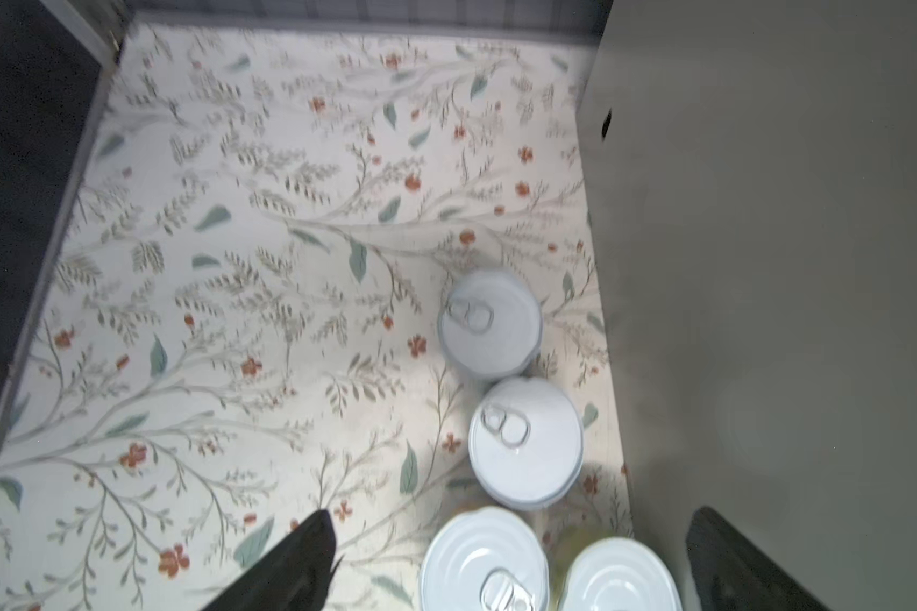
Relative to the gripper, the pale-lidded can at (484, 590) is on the left.
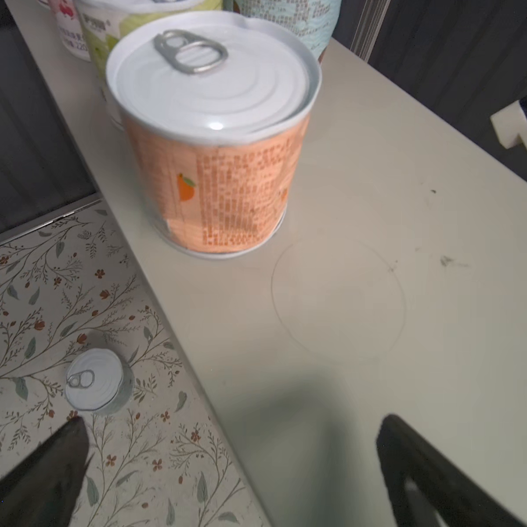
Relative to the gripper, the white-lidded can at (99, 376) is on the left.
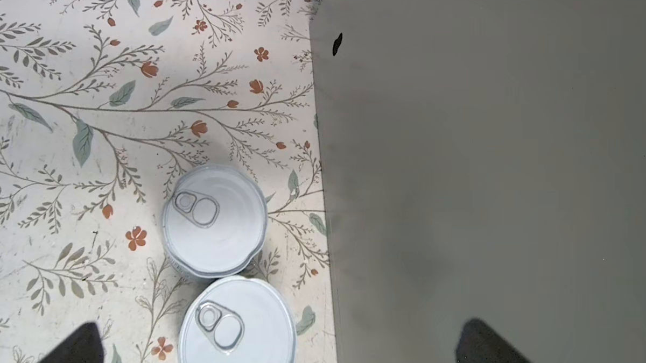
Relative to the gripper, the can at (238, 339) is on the left.
